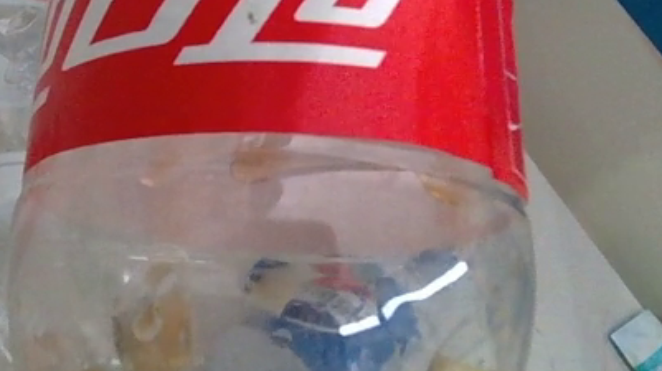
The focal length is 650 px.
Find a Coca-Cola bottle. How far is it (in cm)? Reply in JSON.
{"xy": [274, 233], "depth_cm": 6.5}
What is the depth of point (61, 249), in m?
0.07
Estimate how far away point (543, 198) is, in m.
0.57
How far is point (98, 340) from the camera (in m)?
0.07
